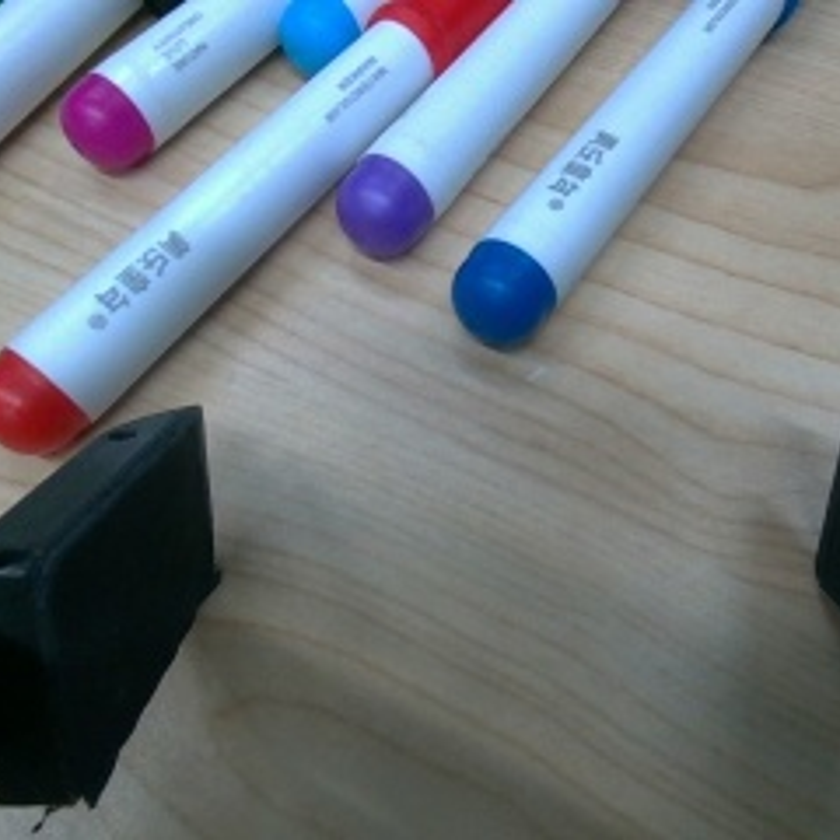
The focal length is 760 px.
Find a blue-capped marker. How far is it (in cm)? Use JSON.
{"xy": [530, 257], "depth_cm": 10.7}
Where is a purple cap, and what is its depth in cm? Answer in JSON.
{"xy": [386, 211], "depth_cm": 11.5}
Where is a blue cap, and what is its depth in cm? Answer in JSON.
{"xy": [505, 295], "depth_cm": 10.7}
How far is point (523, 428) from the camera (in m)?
0.11
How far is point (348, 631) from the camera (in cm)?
9.7
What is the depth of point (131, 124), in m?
0.12
